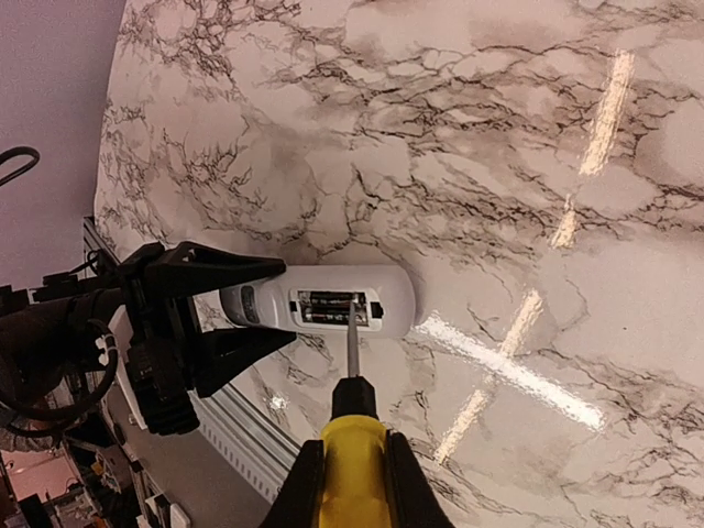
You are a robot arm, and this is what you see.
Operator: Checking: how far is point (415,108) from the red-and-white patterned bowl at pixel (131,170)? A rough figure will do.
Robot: I can't spot any red-and-white patterned bowl.
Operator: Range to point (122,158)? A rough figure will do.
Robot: around 19 in
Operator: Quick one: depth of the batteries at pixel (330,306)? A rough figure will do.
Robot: around 9 in
